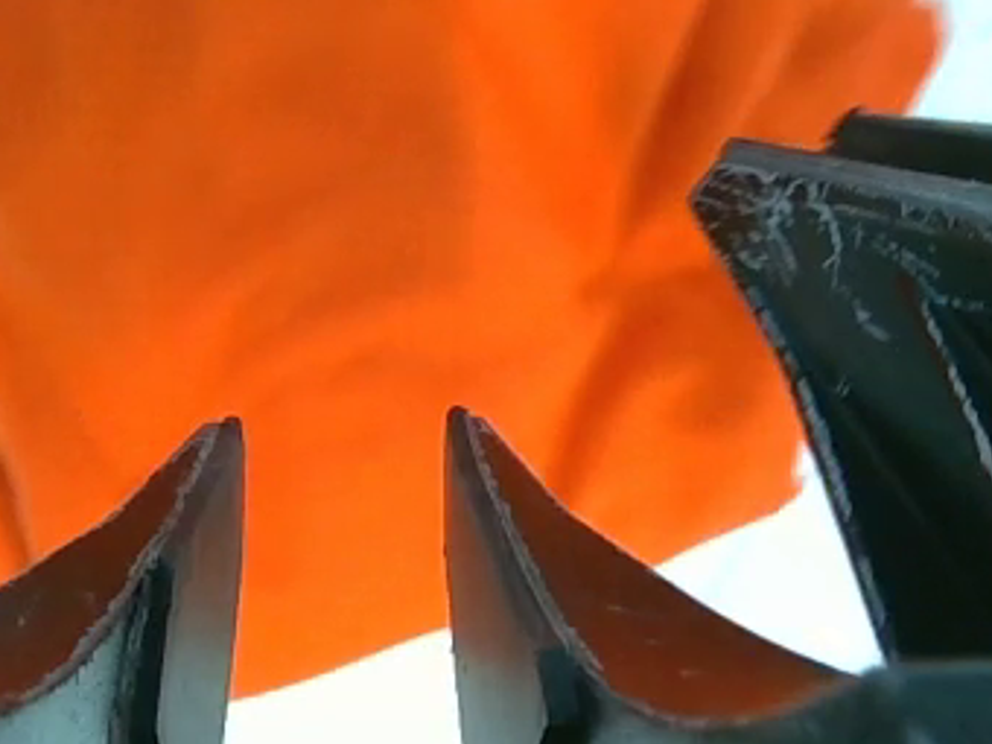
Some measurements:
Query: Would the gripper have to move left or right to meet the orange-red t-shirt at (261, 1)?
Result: Pretty sure it's left.
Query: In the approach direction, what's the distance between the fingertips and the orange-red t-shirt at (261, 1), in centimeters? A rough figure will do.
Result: Around 8 centimeters forward.
